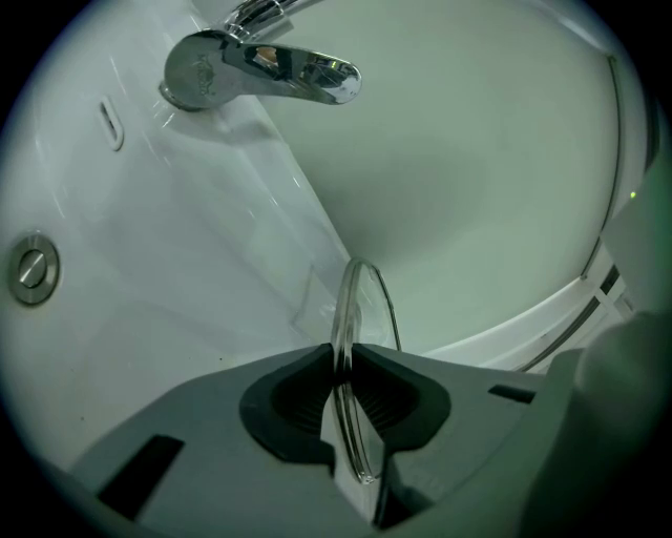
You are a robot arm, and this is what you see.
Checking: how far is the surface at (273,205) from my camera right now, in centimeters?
15
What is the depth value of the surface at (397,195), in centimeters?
30
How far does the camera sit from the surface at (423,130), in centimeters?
22
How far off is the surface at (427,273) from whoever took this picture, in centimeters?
44
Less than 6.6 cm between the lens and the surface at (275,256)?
no
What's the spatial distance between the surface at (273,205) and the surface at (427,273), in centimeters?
46
